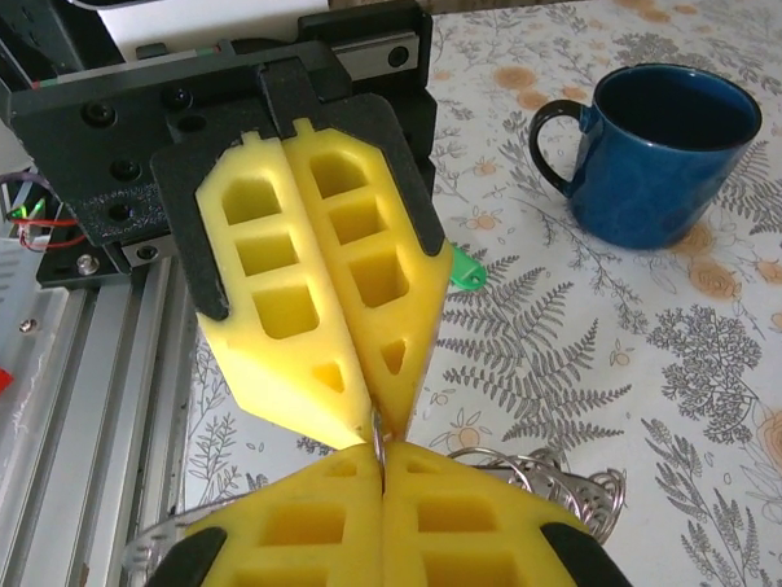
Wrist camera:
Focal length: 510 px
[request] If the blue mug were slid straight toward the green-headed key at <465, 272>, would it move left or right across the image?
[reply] Left
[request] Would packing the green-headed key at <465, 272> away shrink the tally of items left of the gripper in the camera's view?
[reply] No
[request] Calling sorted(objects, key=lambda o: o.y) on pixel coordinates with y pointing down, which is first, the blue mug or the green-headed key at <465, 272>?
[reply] The blue mug
